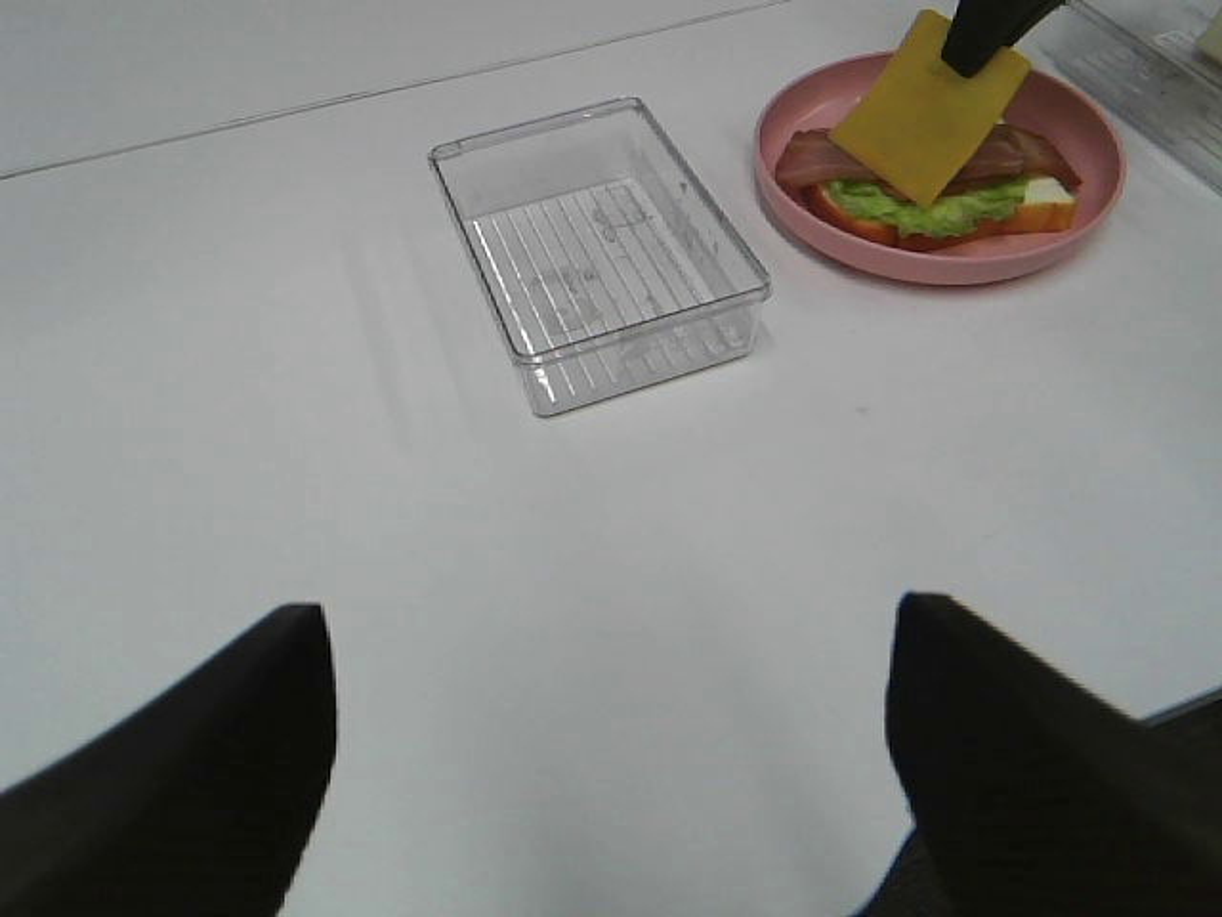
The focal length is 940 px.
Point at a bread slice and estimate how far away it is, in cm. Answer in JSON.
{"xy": [1045, 211], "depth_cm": 52.5}
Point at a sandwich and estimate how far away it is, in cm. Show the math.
Location: (1016, 186)
Edge pixels: (788, 194), (1080, 182)
Apparent span = √((1080 − 788)² + (194 − 182)²) = 292 px
Real span ≈ 16.5 cm
Distance = focal length × real span ÷ apparent span = 940 × 16.5 ÷ 292 = 53.1 cm
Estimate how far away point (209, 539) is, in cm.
43.6
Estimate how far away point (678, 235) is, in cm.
55.9
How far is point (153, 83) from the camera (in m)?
0.708
